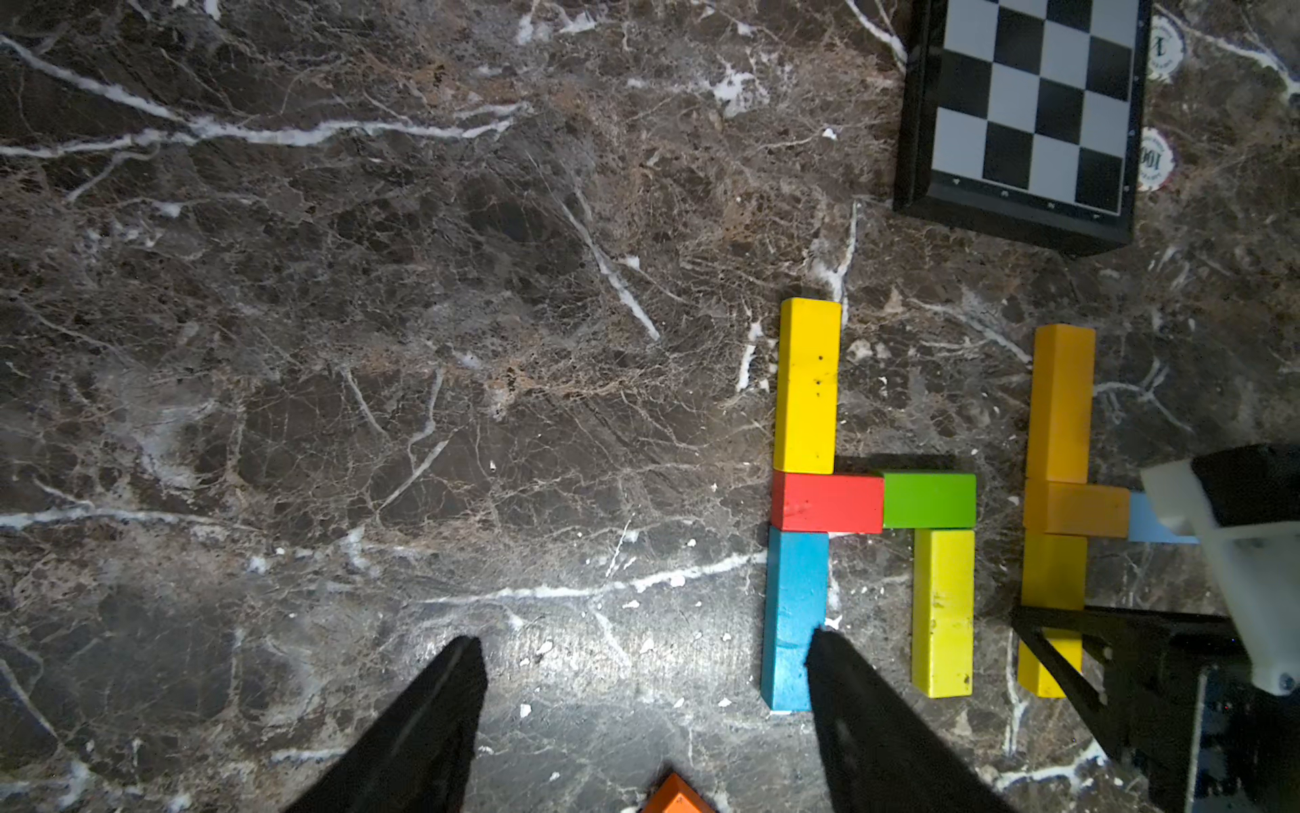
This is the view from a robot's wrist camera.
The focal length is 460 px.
How wide is the short blue block at column 796, row 551 from the gripper's point of view, in millimetres? Just the number.
32
what length is the yellow bar at column 810, row 317
Use millimetres. Just the number.
89
Can I get the width of the yellow bar at column 810, row 317, in millimetres? Just the number.
33
Distance between the yellow bar at column 810, row 317 and the short blue block at column 796, row 551 please
Use millimetres. Just the number.
120
